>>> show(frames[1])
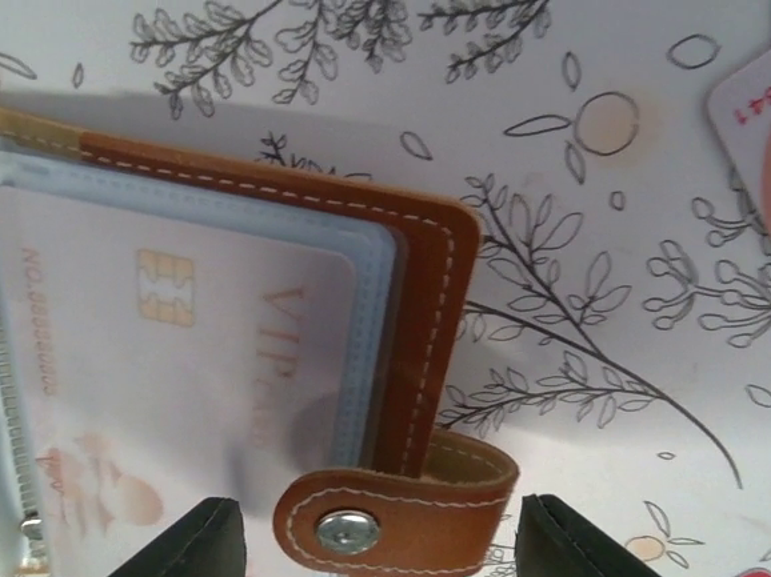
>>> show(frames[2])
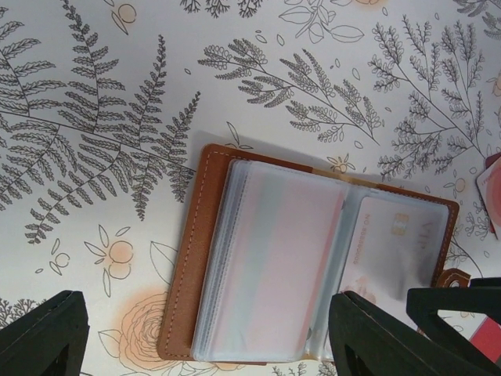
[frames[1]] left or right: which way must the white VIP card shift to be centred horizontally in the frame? right
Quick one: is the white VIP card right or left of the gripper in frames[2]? right
